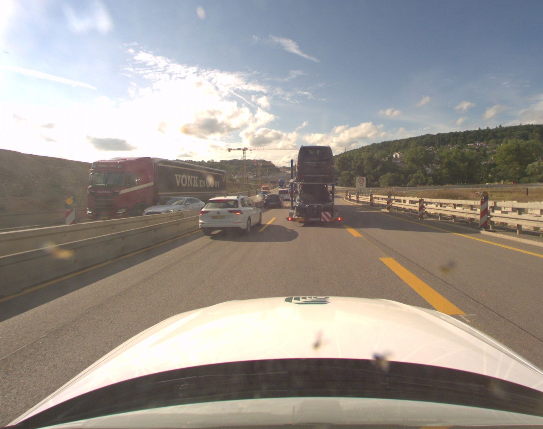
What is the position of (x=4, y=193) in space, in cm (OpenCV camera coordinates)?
(-1722, -147, 1992)

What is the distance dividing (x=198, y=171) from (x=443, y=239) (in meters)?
21.3

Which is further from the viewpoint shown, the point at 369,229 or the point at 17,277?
the point at 369,229

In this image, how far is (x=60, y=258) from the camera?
19.1 feet

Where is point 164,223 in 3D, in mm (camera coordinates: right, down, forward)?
(-4130, 303, 11369)

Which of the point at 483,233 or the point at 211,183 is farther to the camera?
the point at 211,183

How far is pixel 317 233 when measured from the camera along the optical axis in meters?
10.1

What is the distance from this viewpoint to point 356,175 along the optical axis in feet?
114

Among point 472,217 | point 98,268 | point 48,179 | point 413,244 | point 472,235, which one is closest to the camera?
point 98,268

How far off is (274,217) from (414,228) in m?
8.93

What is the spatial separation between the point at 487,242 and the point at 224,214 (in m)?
8.28

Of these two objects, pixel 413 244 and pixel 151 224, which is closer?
pixel 413 244

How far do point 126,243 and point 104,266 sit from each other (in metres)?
1.00

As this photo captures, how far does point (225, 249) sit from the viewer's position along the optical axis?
785cm

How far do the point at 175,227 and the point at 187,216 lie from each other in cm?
248

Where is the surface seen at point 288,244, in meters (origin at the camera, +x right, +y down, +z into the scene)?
(0.57, 0.88, 8.33)

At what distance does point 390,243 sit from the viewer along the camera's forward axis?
789 cm

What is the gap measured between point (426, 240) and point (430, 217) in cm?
867

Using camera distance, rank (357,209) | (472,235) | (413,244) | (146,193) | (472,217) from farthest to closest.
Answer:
(357,209) → (146,193) → (472,217) → (472,235) → (413,244)

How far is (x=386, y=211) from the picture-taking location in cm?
1984

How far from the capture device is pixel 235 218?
950 centimetres

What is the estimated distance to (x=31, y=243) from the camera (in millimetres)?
6661

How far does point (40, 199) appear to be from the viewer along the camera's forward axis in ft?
70.6
